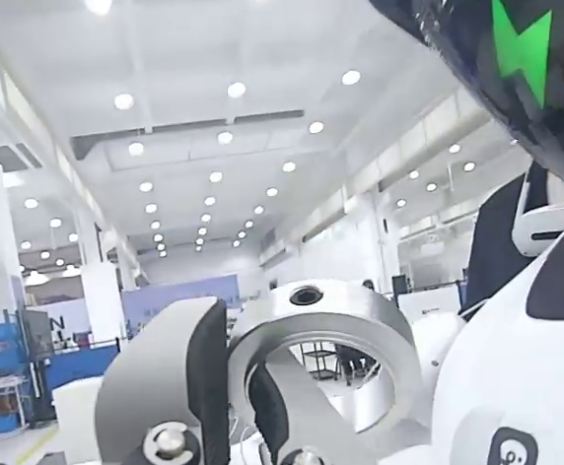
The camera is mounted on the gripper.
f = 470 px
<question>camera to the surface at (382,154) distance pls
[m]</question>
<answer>It's about 8.66 m away.</answer>
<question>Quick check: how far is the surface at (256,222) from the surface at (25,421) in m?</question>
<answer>Somewhere around 4.90 m.</answer>
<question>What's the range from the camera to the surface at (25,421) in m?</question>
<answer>The depth is 5.64 m.</answer>
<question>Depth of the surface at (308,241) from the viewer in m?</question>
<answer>Around 8.36 m.</answer>
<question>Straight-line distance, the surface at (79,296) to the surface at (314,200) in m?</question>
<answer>Approximately 4.36 m.</answer>
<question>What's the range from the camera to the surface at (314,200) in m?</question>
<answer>It's roughly 8.82 m from the lens.</answer>
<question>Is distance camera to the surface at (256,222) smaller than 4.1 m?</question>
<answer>No</answer>
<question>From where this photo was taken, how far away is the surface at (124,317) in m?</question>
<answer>It's 7.27 m away.</answer>
